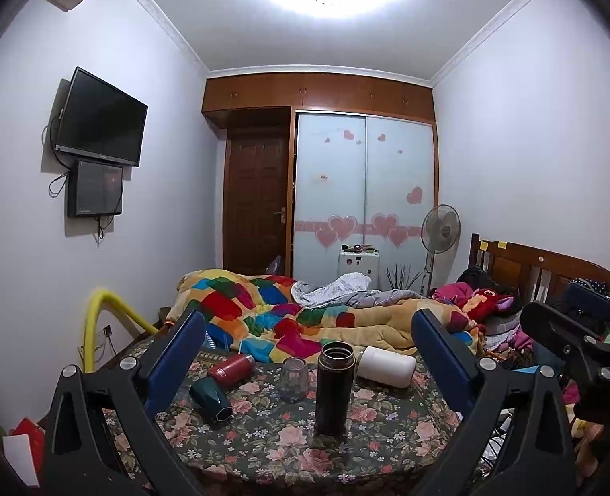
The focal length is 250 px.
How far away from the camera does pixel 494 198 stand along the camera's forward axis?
140.7 centimetres

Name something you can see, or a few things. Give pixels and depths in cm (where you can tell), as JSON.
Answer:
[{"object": "floral tablecloth", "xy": [267, 444], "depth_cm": 36.2}, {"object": "yellow padded rail", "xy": [91, 322]}, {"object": "white cup", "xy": [386, 366], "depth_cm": 51.8}, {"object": "wooden headboard", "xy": [541, 267]}, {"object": "tall black open flask", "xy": [333, 387], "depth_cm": 36.2}, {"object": "colourful quilt", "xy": [291, 319], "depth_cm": 105.9}]

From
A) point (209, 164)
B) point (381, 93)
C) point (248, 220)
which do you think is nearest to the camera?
point (381, 93)

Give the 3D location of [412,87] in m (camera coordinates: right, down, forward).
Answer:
(1.211, -1.804, 2.176)

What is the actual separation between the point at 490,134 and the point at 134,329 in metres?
3.022

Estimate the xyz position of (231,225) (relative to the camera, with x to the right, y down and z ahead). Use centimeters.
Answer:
(-95.4, -29.5, 311.4)

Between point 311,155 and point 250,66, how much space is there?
126.9 cm

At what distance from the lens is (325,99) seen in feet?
7.344

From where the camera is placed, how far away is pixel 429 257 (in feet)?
6.891

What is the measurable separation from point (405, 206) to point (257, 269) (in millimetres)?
1968

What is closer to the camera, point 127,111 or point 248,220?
point 127,111

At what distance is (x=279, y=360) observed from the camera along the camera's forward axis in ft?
2.553

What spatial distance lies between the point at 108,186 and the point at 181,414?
128.6cm

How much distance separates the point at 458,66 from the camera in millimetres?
1516

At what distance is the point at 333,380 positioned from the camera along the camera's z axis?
359 millimetres

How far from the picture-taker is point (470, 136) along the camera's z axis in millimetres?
1622

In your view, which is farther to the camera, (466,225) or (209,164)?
(209,164)

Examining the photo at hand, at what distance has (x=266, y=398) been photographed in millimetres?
497
